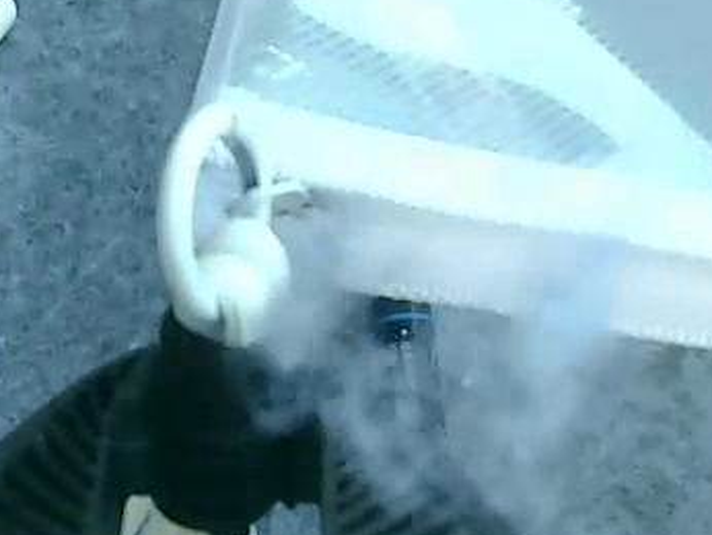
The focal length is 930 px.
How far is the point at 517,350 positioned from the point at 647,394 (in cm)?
2.6

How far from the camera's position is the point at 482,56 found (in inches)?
8.31

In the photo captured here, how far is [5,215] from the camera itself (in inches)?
7.58

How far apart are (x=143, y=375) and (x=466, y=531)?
0.046 metres

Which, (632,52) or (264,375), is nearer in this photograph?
(264,375)

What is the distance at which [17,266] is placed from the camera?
0.189m

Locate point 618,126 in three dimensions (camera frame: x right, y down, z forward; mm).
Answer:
(57, -31, 209)

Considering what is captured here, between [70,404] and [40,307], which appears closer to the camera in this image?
[70,404]

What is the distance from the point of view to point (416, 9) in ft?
0.698

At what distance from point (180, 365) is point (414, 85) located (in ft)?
0.372

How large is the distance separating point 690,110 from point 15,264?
151 mm

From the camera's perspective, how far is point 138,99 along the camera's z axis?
0.672 feet

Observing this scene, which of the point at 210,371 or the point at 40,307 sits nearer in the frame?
the point at 210,371

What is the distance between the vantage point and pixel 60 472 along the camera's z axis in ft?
0.332

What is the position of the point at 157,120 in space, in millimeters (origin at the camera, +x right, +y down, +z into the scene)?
(-44, -33, 203)

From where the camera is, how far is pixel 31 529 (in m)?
0.093

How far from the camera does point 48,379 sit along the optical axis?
181mm

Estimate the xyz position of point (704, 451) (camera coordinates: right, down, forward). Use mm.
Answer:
(66, 35, 188)

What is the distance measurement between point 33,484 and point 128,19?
14.1 cm

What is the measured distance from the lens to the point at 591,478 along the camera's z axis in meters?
0.184

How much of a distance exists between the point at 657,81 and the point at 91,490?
0.535 ft
